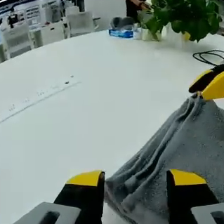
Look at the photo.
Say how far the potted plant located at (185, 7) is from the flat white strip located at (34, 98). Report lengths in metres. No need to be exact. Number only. 0.61
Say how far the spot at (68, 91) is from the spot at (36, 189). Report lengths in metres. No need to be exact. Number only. 0.23
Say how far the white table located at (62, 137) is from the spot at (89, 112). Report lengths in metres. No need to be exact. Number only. 0.07
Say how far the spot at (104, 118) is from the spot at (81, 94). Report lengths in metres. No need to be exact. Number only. 0.10
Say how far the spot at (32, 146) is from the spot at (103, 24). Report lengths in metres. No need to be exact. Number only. 3.16
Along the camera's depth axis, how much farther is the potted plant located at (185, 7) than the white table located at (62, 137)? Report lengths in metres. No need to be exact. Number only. 0.19
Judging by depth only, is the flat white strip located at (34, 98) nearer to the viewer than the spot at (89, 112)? Nope.
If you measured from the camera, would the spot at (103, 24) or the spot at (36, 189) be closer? spot at (36, 189)
